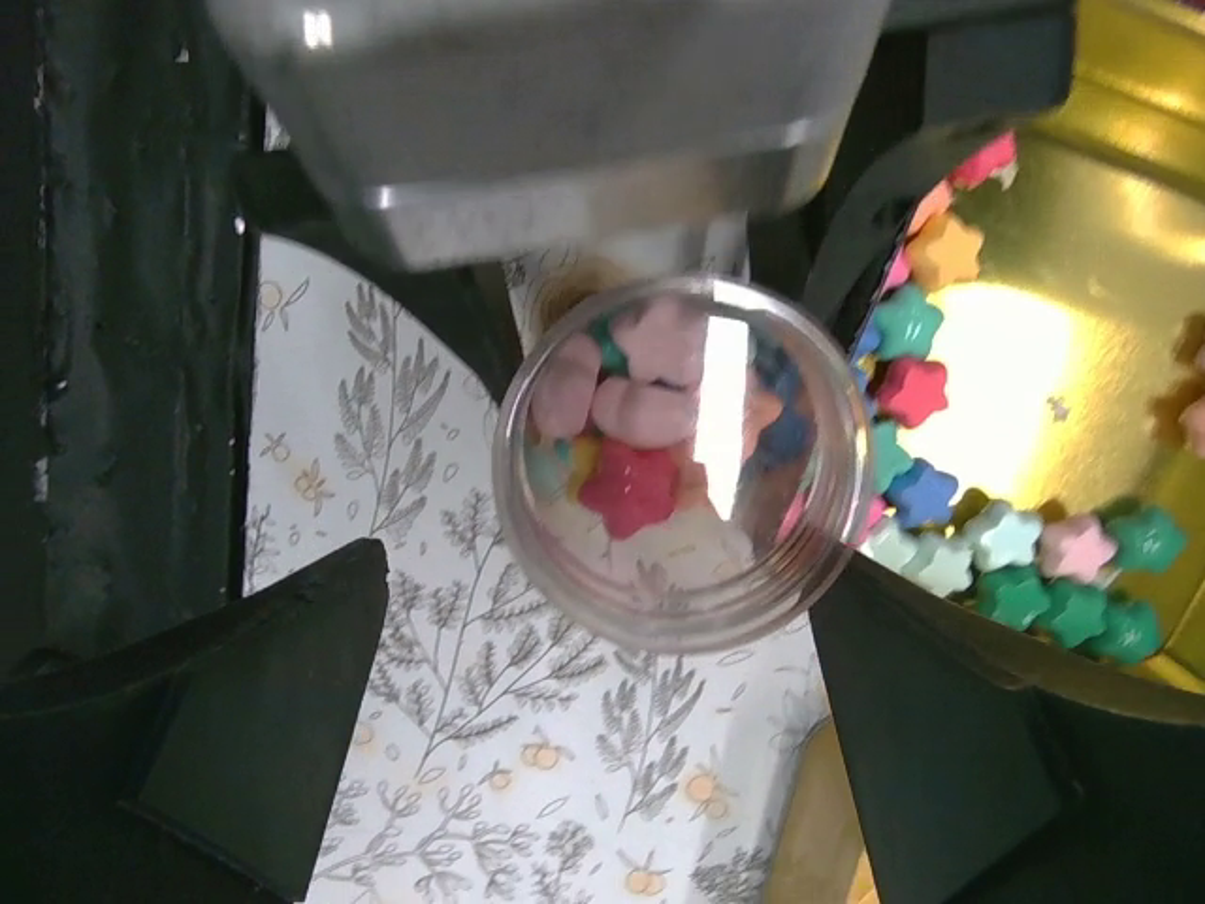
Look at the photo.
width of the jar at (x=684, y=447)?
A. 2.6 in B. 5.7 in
A
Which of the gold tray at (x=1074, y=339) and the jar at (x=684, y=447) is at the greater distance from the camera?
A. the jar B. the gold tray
B
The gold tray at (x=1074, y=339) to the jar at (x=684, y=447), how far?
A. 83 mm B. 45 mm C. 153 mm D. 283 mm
C
